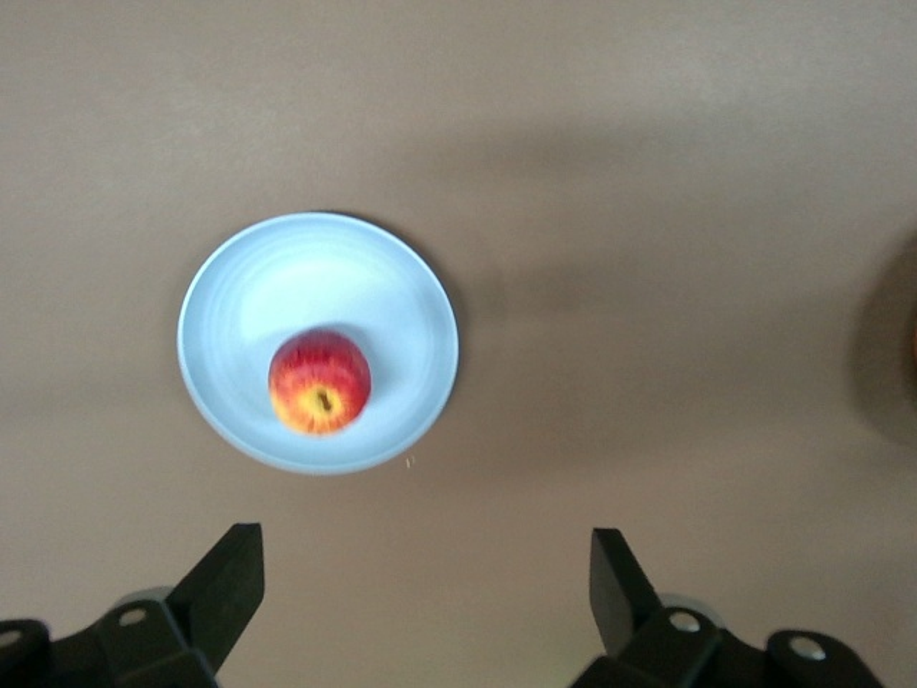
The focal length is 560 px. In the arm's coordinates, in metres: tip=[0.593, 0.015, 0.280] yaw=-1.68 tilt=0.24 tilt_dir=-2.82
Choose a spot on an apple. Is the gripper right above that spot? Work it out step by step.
Apple: at (320, 383)
Spot straight below the gripper: (411, 324)
Offset right in the picture ≈ -0.063 m
Offset up in the picture ≈ -0.022 m
Picture right, in the arm's axes = (cos(yaw), sin(yaw)) = (cos(-1.68), sin(-1.68)) = (-0.109, -0.994)
Picture up, in the arm's axes = (-sin(yaw), cos(yaw)) = (0.994, -0.109)
Move = offset right * picture right + offset up * picture up = -0.063 * (-0.109, -0.994) + (-0.022) * (0.994, -0.109) = (-0.015, 0.065) m
New position = tip + move = (0.593, 0.015) + (-0.015, 0.065) = (0.578, 0.080) m
Length of the move = sqrt((-0.015)^2 + 0.065^2) = 0.067 m
Lined up (within 0.02 m)? 0.067 >= 0.02, so no
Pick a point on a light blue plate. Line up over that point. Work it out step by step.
Light blue plate: at (294, 273)
Spot straight below the gripper: (411, 324)
Offset right in the picture ≈ -0.083 m
Offset up in the picture ≈ 0.043 m
Picture right, in the arm's axes = (cos(yaw), sin(yaw)) = (cos(-1.68), sin(-1.68)) = (-0.109, -0.994)
Picture up, in the arm's axes = (-sin(yaw), cos(yaw)) = (0.994, -0.109)
Move = offset right * picture right + offset up * picture up = -0.083 * (-0.109, -0.994) + 0.043 * (0.994, -0.109) = (0.052, 0.078) m
New position = tip + move = (0.593, 0.015) + (0.052, 0.078) = (0.645, 0.093) m
Length of the move = sqrt(0.052^2 + 0.078^2) = 0.094 m
Already lined up (within 0.02 m)? 0.094 >= 0.02, so no
